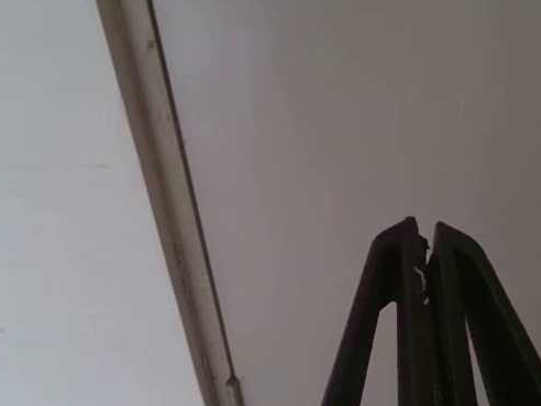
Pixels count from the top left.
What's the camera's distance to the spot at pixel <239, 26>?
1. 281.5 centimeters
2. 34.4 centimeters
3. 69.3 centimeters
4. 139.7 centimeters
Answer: 3.
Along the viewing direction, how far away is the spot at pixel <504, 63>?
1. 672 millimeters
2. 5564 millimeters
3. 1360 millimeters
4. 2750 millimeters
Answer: 1.
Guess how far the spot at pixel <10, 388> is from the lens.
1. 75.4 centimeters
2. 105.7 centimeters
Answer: 2.
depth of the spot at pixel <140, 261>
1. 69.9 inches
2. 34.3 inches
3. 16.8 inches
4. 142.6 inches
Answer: 2.
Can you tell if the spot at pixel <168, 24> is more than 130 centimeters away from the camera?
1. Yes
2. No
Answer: 2.
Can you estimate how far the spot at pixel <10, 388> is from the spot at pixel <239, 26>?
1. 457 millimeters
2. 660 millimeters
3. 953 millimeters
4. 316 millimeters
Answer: 2.
